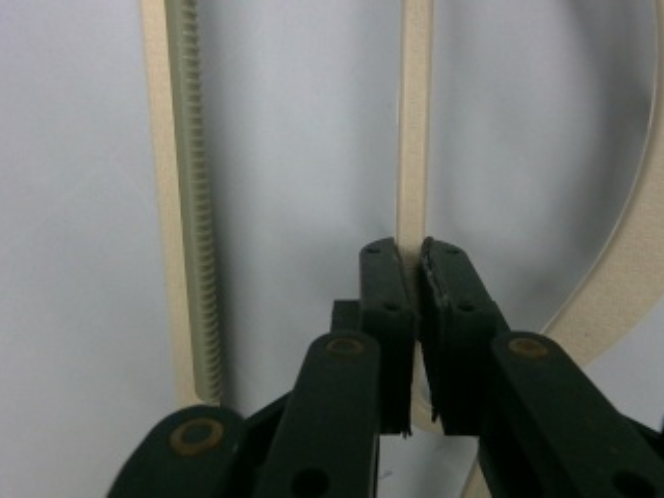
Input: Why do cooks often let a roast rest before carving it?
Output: Resting helps the meat hold on to more of its juices when it is cut.
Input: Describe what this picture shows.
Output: A dark gripper is holding a thin beige strip over a pale surface, with a ribbed bar on the left and a wide curved beige piece on the right.
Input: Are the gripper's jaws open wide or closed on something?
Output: Closed on something
Input: How far is the curved shoulder at (x=654, y=187) from where the picture was taken? Roughly is fine. Answer in a sentence.
Output: The camera is separated from the curved shoulder at (x=654, y=187) by 7 cm.
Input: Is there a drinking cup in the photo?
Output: No, there is no cup in view.
Input: From the camera, how far is the ribbed trouser bar at (x=185, y=187)? Roughly is fine. Answer in a sentence.
Output: The ribbed trouser bar at (x=185, y=187) is at a depth of 10 cm.
Input: From the ribbed trouser bar at (x=185, y=187), how far is the curved shoulder at (x=654, y=187)? Roughly is fine. Answer in a sentence.
Output: The curved shoulder at (x=654, y=187) lies at a distance from the ribbed trouser bar at (x=185, y=187) of about 9 cm.
